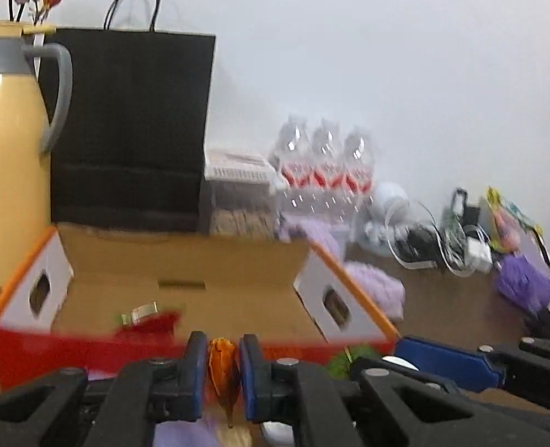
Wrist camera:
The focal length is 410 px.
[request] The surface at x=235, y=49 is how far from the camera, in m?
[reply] 0.654 meters
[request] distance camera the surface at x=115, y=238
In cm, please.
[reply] 46.4 centimeters
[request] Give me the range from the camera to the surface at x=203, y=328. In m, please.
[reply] 0.424 meters
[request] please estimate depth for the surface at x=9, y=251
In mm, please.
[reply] 398 millimeters
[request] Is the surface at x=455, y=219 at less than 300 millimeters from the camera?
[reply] No
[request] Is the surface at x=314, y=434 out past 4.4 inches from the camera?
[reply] No
